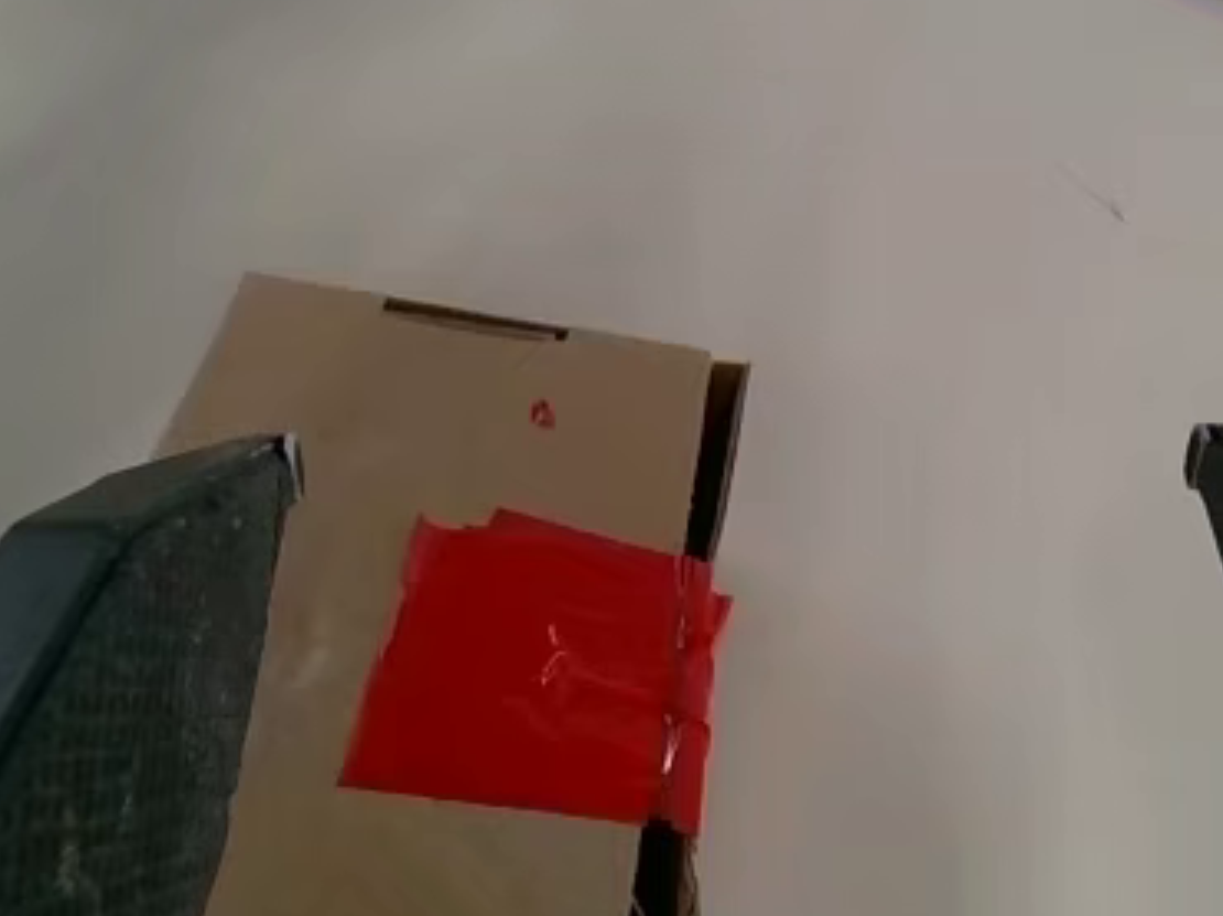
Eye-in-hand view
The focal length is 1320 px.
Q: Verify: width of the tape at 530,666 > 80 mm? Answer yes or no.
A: no
